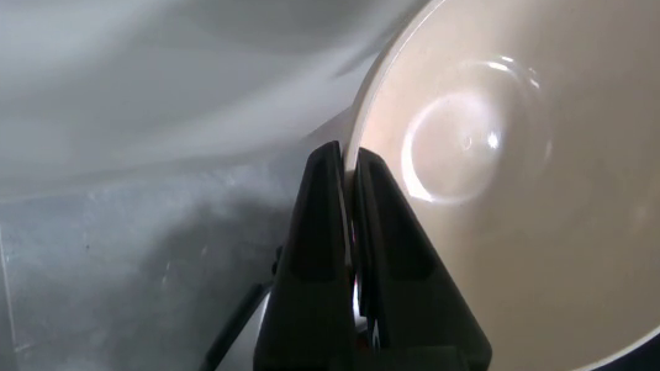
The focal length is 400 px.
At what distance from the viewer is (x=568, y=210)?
0.552ft

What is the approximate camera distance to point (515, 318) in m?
0.16

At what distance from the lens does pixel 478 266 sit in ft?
0.55

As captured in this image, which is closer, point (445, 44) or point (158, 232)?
point (445, 44)

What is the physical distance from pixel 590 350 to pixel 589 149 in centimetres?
7.6

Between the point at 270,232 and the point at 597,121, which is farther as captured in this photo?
the point at 270,232

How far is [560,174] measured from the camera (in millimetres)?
167

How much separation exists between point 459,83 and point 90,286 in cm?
72.2

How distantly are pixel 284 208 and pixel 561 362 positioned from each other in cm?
69.9

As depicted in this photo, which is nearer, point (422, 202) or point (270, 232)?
point (422, 202)

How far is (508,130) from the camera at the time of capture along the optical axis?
16.5 centimetres

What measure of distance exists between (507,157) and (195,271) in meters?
0.68

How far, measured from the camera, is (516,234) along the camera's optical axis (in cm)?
17.2

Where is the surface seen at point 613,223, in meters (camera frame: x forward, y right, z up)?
(0.163, 0.113, -0.015)

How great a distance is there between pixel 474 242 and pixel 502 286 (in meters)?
0.02

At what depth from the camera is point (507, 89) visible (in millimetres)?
158

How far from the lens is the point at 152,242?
714 mm

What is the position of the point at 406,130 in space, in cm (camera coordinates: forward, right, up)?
(15.1, 2.9, 2.1)

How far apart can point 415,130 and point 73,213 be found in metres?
0.69

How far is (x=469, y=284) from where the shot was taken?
0.17 m

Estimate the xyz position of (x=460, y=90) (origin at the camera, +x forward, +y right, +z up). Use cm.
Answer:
(15.4, 5.0, 3.6)
